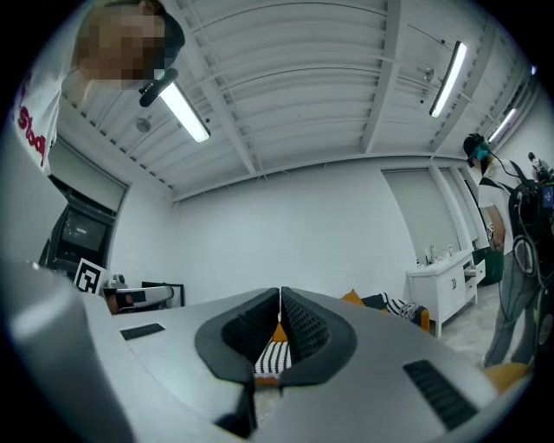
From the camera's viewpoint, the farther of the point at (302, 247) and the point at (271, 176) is the point at (271, 176).
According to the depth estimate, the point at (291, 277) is 166 cm from the camera.
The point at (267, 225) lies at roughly 199 cm from the camera.
